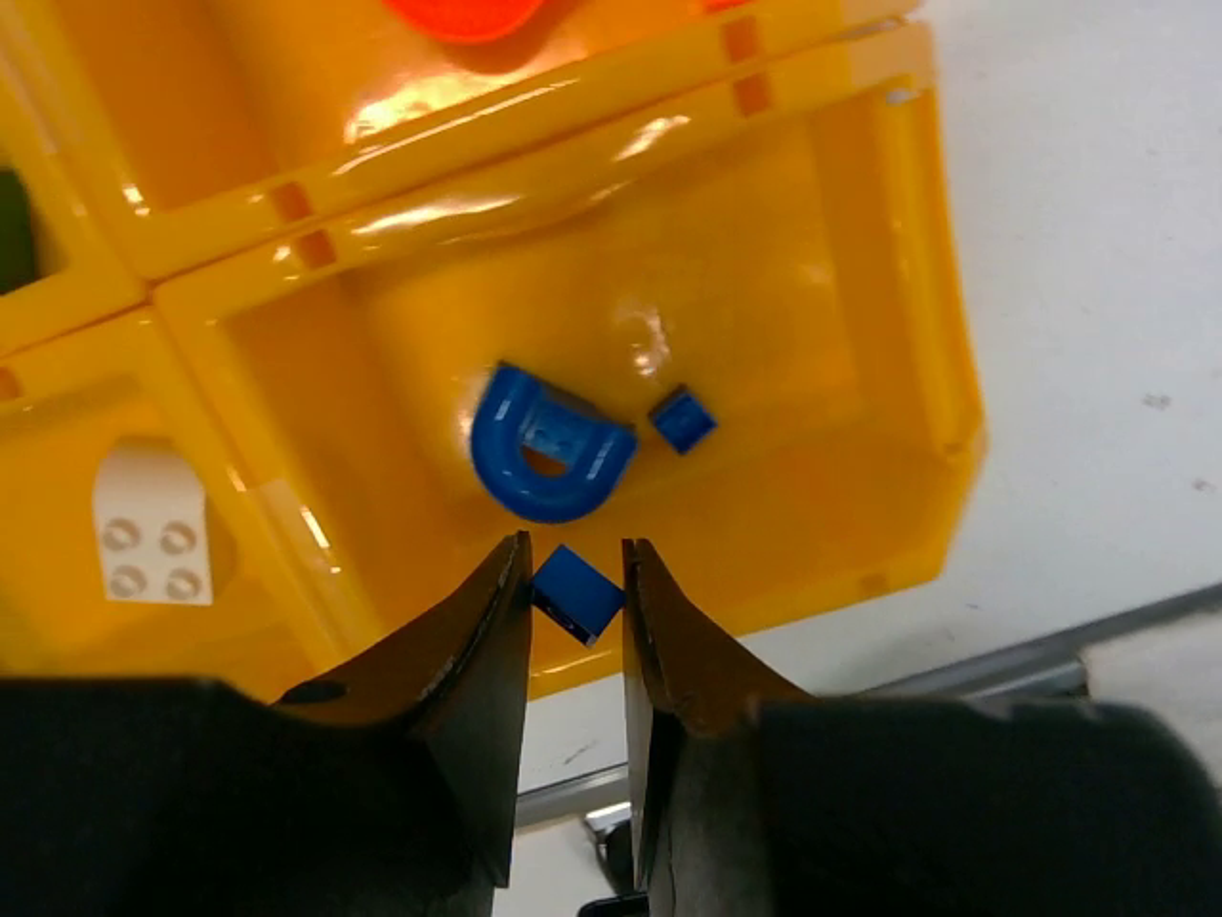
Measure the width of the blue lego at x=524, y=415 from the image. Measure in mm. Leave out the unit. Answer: 47
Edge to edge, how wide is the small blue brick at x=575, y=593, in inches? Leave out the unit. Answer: 0.5
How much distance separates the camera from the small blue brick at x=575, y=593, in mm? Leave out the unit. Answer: 140
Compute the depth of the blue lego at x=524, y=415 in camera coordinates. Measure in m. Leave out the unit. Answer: 0.225
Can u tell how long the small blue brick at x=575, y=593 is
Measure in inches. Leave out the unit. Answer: 0.6
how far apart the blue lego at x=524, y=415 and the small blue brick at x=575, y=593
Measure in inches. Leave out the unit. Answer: 3.7
